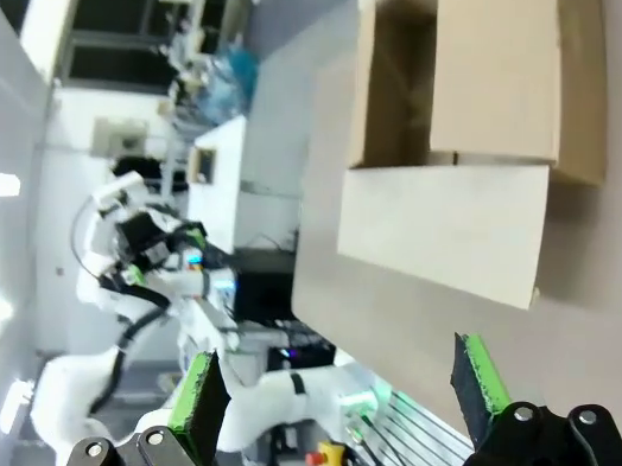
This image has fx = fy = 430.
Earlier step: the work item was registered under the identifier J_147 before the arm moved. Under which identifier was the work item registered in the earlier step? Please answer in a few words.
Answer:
J_147
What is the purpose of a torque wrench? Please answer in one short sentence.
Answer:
A torque wrench is used to tighten a fastener to a specified torque.
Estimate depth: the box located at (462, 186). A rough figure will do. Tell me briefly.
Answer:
Roughly 41 cm.
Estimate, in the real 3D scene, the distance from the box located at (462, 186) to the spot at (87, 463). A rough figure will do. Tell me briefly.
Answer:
Straight line: 40 cm.
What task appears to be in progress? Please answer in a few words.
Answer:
Handling a cardboard box
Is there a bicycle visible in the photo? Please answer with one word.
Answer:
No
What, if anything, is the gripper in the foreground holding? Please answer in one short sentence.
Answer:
The gripper is not holding anything.
